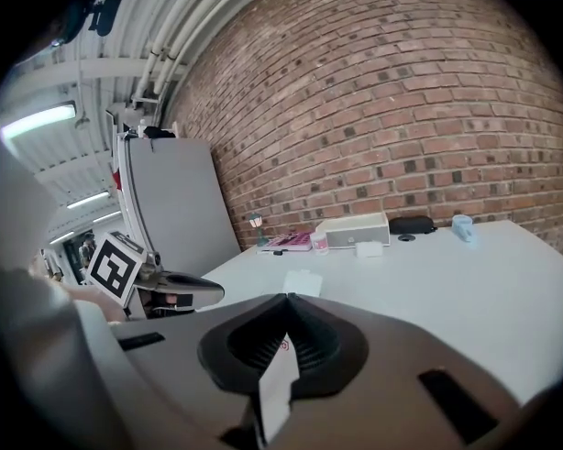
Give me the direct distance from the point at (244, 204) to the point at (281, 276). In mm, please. ~600 mm
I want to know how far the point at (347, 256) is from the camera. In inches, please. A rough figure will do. ~16 in
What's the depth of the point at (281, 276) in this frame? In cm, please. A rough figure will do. ~40 cm
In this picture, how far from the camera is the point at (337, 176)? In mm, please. ~515 mm
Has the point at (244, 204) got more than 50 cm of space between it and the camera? yes
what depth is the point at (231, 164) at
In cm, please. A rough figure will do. ~83 cm
